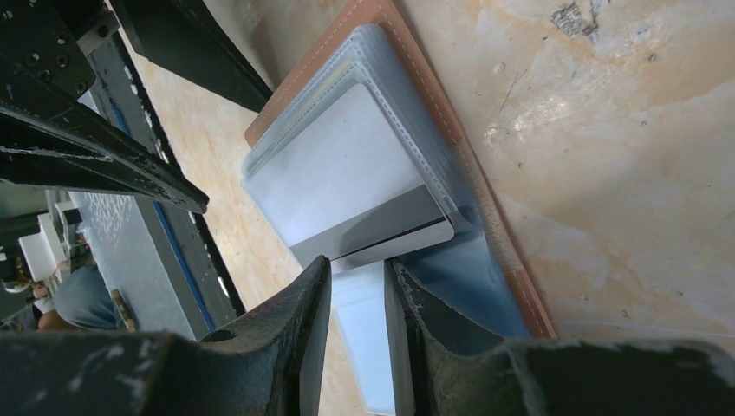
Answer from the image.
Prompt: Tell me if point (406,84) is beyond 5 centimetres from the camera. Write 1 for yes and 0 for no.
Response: 1

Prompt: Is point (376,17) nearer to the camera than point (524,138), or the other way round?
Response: Point (524,138)

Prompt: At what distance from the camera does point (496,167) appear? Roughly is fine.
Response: About 11 centimetres

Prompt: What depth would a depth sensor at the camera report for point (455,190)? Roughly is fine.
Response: About 11 centimetres

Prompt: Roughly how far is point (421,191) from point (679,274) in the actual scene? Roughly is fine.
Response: About 6 centimetres

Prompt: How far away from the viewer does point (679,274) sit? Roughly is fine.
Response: About 9 centimetres

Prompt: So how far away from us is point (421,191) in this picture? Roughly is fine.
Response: About 11 centimetres

